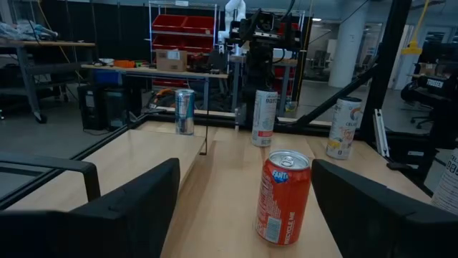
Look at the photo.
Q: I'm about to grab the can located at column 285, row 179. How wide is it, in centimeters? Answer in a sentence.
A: The real width of the can located at column 285, row 179 is roughly 6.2 centimeters.
